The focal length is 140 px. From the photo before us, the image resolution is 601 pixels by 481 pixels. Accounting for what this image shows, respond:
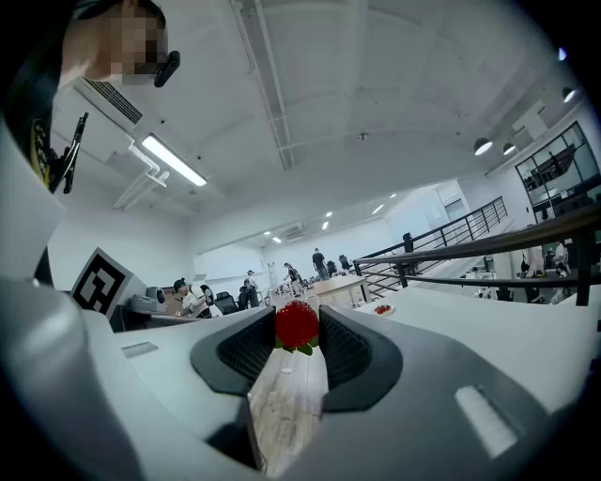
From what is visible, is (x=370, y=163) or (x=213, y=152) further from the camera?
(x=370, y=163)

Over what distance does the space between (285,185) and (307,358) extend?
10.523 ft

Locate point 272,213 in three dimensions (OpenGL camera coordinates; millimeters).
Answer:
(-571, 541, -3014)

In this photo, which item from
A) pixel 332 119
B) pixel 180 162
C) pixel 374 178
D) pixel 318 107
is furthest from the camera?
pixel 374 178

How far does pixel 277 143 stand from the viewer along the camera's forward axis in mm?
2373

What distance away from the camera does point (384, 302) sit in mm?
901

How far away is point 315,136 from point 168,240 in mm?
3810

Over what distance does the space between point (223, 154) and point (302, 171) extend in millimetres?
1706

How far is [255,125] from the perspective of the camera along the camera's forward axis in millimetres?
1914

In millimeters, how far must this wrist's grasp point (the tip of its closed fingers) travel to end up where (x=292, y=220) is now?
2906

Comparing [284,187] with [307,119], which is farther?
[284,187]

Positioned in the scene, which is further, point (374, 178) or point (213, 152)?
point (374, 178)

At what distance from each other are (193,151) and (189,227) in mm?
2006

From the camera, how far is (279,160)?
9.240 ft

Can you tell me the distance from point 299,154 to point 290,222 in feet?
5.139

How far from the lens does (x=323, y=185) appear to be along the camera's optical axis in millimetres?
3010

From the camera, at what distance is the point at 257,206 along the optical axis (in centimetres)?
305.0

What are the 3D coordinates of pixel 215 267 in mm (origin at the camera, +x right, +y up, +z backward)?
(-2380, -813, -3670)

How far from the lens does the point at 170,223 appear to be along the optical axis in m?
2.621

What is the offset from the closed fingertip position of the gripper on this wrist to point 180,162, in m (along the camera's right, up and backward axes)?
(-1.636, 1.118, -1.387)

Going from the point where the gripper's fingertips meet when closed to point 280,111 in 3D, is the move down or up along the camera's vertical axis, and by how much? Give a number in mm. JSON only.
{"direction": "up", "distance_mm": 2084}

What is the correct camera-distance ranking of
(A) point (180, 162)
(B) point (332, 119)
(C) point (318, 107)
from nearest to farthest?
1. (A) point (180, 162)
2. (C) point (318, 107)
3. (B) point (332, 119)

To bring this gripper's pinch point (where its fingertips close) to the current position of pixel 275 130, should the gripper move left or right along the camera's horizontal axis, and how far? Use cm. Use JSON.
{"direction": "left", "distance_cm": 38.8}

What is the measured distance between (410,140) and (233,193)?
198.26 inches

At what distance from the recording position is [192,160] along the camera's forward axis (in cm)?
201.3

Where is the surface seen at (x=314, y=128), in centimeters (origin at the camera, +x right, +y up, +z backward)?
(28.5, 211.5, -231.7)

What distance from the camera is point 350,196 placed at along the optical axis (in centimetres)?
297.0
